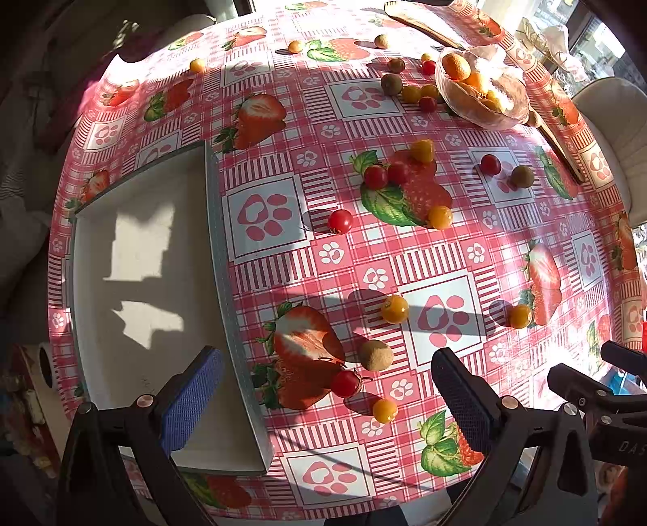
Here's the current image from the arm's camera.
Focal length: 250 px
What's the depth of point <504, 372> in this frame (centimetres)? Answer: 18.2 centimetres
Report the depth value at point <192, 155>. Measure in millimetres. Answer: 200 millimetres
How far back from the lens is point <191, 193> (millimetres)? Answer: 215 millimetres
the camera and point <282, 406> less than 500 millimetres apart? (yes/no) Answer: yes
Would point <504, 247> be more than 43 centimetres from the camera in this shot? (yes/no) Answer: no
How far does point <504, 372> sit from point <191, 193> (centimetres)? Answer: 35.5 centimetres
